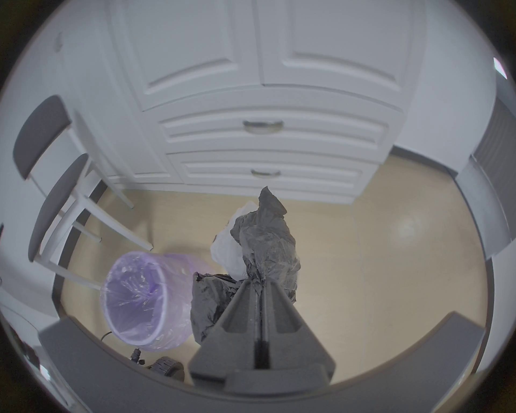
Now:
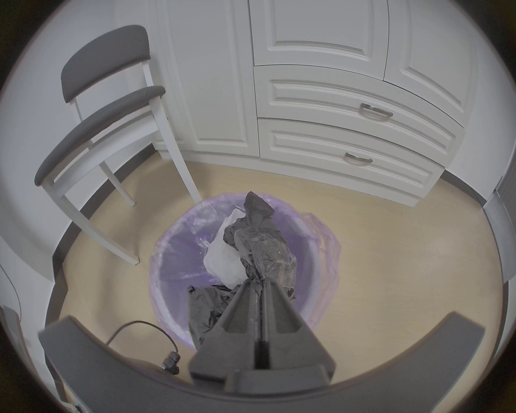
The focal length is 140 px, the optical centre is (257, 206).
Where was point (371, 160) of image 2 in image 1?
[279, 172]
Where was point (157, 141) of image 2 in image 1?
[107, 177]
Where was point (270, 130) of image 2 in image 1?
[180, 162]
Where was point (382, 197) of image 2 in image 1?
[310, 200]
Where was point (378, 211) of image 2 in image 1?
[302, 217]
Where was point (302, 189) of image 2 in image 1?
[224, 207]
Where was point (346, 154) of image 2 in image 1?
[252, 171]
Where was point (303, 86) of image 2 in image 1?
[185, 120]
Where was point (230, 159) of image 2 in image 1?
[164, 186]
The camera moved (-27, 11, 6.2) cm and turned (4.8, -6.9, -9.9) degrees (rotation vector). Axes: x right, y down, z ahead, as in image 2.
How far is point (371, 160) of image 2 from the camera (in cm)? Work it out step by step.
Match in image 1: (279, 172)
Lens distortion: too large to triangulate
Estimated depth ≈ 41.6 cm
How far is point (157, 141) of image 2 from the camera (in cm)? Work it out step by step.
Match in image 1: (107, 177)
Lens distortion: too large to triangulate
Estimated depth ≈ 75.6 cm
